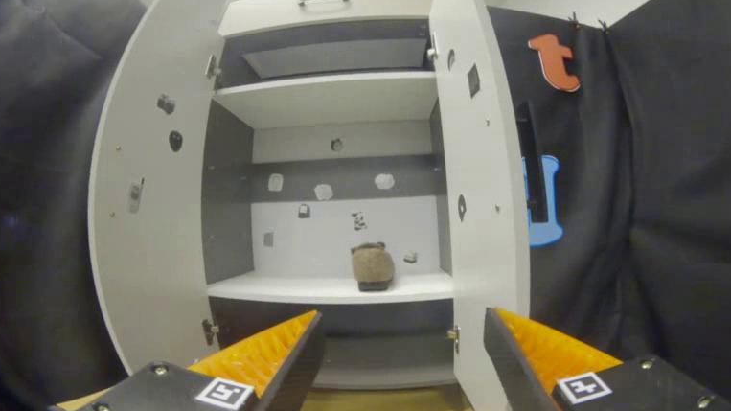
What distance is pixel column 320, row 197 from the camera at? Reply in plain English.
The depth is 0.827 m.
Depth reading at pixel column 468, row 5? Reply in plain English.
Around 0.290 m.
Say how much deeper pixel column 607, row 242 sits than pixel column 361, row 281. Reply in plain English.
Close to 0.273 m.
